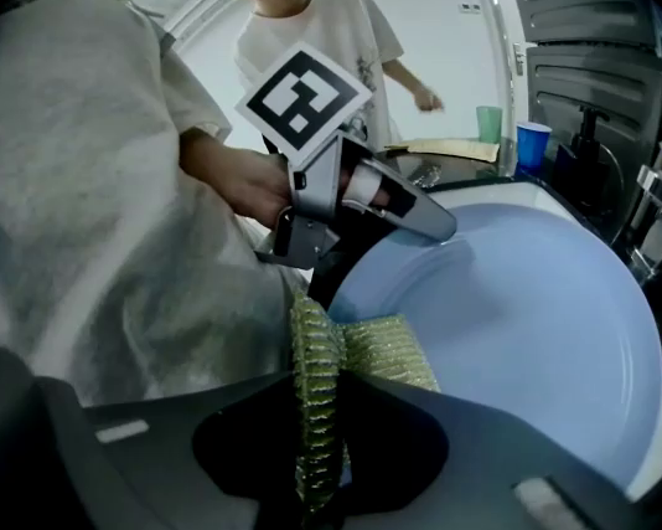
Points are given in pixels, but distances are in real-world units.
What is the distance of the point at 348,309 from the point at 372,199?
0.090 m

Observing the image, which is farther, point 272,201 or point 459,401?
point 272,201

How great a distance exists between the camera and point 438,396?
0.052 meters

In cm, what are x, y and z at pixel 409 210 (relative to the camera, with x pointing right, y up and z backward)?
(6.0, 4.2, -13.7)

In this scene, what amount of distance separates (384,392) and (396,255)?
0.396 ft

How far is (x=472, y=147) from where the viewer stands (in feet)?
0.977

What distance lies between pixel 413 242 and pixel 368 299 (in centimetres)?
6.5

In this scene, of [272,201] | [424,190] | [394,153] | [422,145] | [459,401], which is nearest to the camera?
[459,401]

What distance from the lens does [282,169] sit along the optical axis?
5.77 inches

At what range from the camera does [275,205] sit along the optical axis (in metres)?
0.158

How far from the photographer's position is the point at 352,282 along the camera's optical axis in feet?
0.516

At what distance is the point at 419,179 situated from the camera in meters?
0.308

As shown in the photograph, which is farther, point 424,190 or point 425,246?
point 424,190

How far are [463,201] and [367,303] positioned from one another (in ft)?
0.883

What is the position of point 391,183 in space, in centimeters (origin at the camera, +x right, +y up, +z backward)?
(4.4, 6.0, -12.8)

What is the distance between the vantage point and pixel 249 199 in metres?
0.159

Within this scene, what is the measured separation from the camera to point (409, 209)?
136 millimetres
